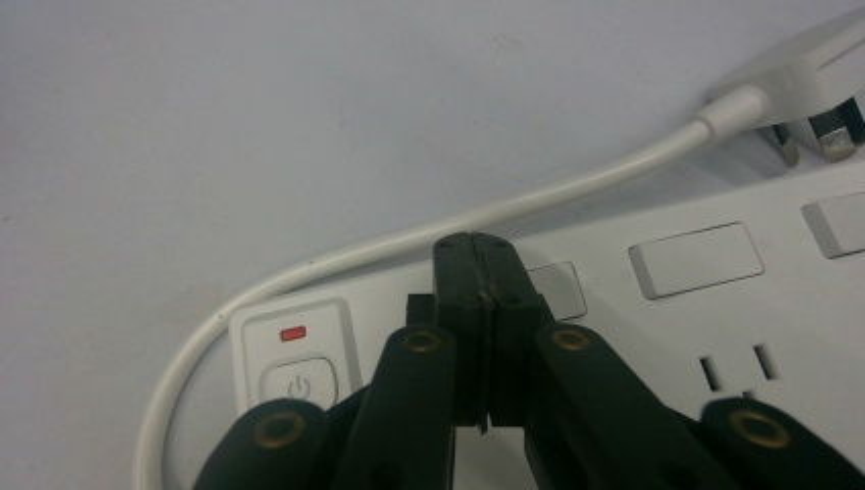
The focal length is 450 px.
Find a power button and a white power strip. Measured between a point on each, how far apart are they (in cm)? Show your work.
Power button: pixel (300, 380), depth ≈ 11.1 cm
White power strip: pixel (713, 282), depth ≈ 10.7 cm
Offset across the image ≈ 10.4 cm
Depth offset = 11.1 − 10.7 = 0.4 cm
Distance = √(offset across the image² + depth offset²) = √(10.4² + 0.4²) = 10.4 cm
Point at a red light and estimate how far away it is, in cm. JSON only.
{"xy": [296, 331], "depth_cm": 11.5}
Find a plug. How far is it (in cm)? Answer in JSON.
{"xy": [806, 76], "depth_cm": 11.0}
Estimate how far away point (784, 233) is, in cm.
10.8
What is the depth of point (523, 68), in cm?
15.8
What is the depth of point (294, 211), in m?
0.153
